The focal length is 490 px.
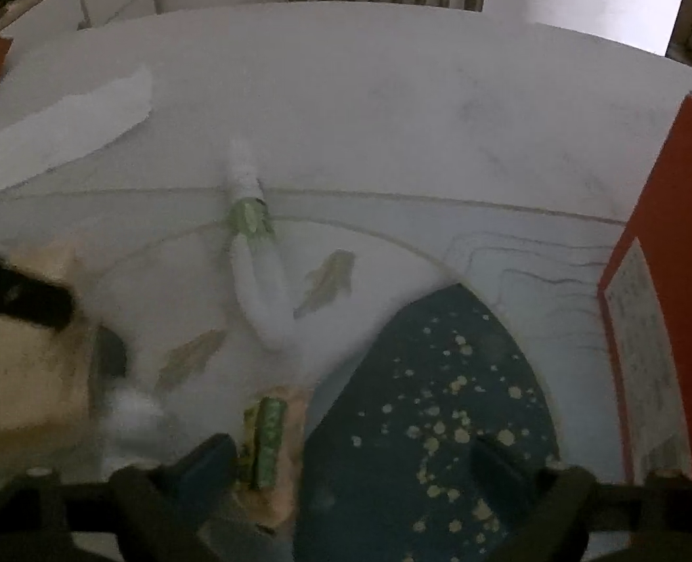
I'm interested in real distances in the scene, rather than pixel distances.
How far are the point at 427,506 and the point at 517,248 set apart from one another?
0.432 feet

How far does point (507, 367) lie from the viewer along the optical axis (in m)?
0.189

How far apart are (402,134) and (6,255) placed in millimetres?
253

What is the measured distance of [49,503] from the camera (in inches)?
2.69

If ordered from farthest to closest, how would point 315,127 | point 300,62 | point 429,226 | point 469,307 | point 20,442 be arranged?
point 300,62, point 315,127, point 429,226, point 469,307, point 20,442

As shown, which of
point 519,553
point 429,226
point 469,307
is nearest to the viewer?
point 519,553

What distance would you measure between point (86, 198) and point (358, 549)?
0.249 m

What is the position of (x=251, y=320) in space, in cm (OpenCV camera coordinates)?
(-3.9, 1.6, 19.8)

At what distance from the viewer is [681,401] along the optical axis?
0.127 metres

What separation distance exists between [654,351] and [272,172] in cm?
21.1

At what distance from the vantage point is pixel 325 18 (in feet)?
1.355

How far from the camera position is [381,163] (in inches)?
10.68

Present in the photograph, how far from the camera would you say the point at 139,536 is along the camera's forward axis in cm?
6.3

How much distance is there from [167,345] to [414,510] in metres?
0.123

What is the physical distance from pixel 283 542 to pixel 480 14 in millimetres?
474

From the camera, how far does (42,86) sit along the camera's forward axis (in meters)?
0.391

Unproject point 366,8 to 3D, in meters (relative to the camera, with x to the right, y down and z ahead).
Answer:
(0.018, -0.268, 0.427)

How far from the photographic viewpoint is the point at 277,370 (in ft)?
0.630

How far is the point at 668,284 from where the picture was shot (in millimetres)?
143

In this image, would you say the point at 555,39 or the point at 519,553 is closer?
the point at 519,553

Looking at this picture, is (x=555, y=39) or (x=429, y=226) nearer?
(x=429, y=226)

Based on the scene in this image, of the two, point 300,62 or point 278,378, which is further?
point 300,62

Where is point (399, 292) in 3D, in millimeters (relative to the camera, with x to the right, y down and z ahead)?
(23, 5, 214)
